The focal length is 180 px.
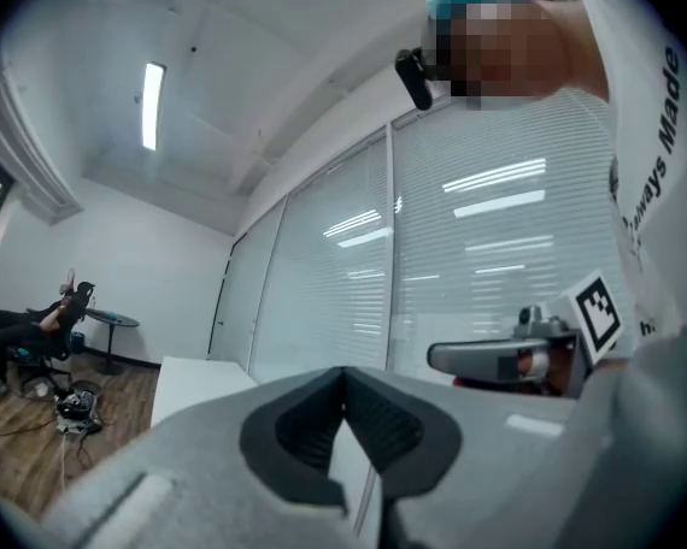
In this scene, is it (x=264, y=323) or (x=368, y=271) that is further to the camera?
(x=264, y=323)

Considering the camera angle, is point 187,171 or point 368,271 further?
point 187,171

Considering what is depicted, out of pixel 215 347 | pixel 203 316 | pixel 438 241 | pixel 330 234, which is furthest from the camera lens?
pixel 203 316

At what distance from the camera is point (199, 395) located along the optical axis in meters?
0.681

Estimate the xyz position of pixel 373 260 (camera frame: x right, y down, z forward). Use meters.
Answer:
(0.127, -0.060, 0.777)

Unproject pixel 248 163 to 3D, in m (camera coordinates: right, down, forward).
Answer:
(-1.497, -1.818, 2.460)

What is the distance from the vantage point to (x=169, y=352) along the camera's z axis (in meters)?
2.039

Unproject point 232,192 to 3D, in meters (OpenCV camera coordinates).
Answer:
(-2.235, -1.701, 3.141)

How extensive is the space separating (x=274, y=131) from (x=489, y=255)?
106.97 inches

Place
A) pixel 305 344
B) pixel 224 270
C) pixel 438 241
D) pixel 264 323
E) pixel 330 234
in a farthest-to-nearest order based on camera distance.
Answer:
pixel 224 270 > pixel 264 323 > pixel 330 234 > pixel 305 344 > pixel 438 241

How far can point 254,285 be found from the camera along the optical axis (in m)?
1.614

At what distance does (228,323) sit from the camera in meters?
1.953

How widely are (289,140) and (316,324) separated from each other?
2.607 meters

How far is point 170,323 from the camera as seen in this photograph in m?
2.141

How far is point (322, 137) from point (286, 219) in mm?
925

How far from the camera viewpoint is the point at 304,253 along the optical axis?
3.877 feet

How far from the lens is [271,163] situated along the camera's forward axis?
8.565ft

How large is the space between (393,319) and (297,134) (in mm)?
2671

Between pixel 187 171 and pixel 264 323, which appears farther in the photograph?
pixel 187 171

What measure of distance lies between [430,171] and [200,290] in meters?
3.462

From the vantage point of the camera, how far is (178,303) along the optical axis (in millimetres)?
2289

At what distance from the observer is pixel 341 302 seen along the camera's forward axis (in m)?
0.822

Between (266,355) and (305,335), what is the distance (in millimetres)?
438
